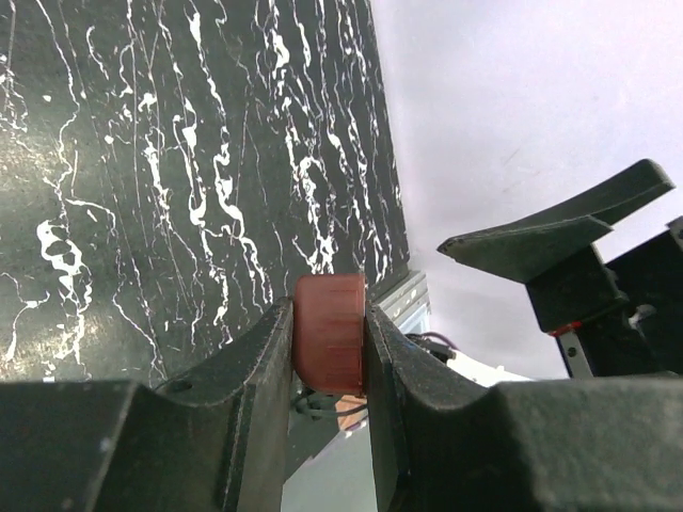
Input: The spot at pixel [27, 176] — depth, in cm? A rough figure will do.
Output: 29 centimetres
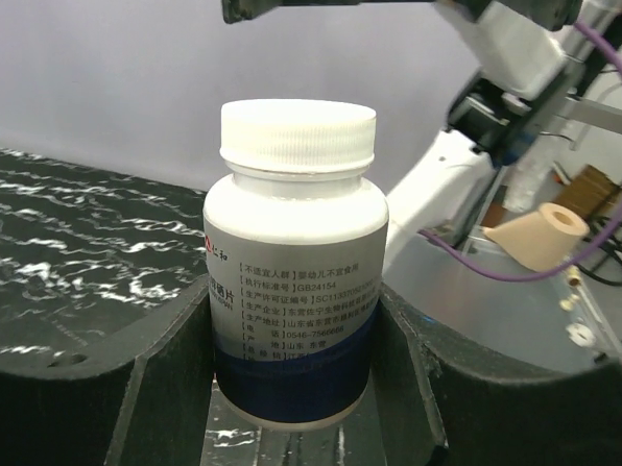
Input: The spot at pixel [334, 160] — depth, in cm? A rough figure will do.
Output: 9 centimetres
